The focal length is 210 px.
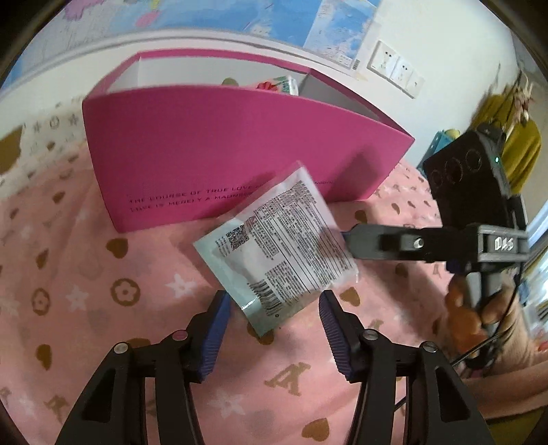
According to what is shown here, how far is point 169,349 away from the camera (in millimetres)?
64

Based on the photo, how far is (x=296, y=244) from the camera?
0.12 metres

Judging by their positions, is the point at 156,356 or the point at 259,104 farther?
the point at 259,104

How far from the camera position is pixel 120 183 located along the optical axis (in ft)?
0.32

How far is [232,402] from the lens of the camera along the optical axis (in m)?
0.09

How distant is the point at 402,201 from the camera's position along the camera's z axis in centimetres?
28.4

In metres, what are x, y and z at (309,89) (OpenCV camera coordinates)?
(0.060, -0.255, 0.290)

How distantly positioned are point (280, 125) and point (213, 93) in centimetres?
4.6

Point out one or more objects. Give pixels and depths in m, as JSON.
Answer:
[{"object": "magenta box", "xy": [223, 161], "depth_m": 0.119}, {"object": "pink blanket", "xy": [103, 308], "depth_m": 0.092}, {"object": "packet", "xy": [279, 248], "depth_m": 0.122}]

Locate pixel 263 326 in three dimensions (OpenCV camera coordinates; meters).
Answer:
(-0.006, 0.052, 0.117)

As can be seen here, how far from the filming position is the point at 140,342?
90 millimetres

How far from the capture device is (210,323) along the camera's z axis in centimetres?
8.2

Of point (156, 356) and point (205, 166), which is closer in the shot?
point (156, 356)

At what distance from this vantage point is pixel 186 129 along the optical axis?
3.57 inches

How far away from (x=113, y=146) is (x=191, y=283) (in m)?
0.09

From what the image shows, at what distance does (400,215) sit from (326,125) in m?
0.20

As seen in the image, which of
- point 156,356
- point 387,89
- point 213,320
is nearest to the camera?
point 156,356
